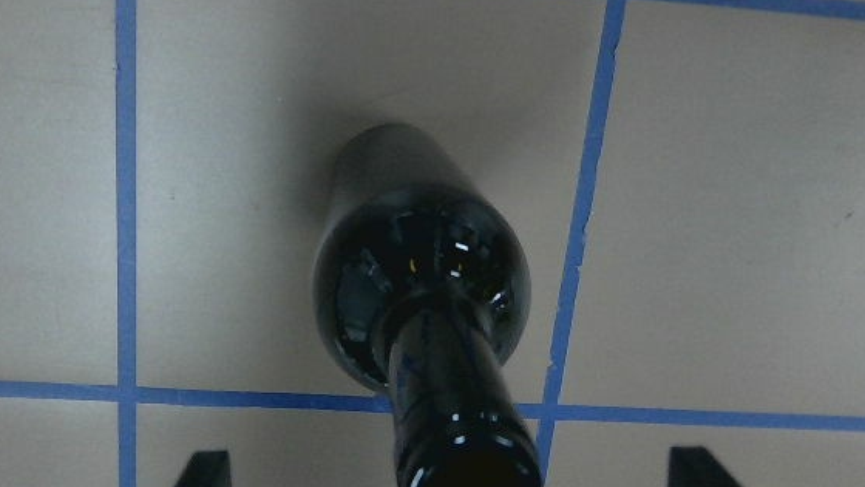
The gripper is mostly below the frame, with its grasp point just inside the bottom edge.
<question>Tell me the gap between the fingertips and the near-black wine bottle at column 420, row 286.</question>
<answer>I'd put it at 2.3 in.</answer>
